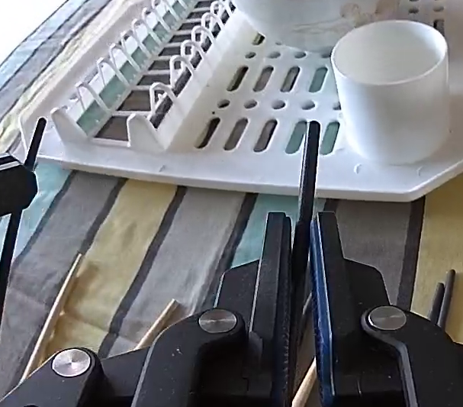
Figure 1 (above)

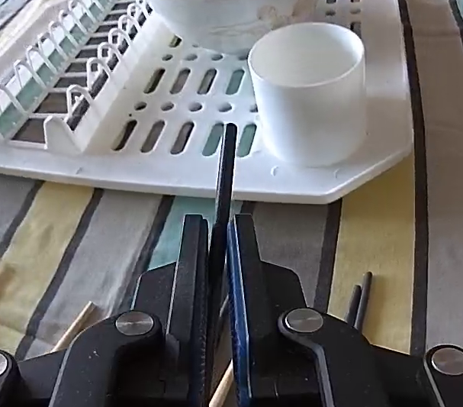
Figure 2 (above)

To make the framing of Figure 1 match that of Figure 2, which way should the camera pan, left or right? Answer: right
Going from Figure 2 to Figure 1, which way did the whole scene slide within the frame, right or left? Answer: right
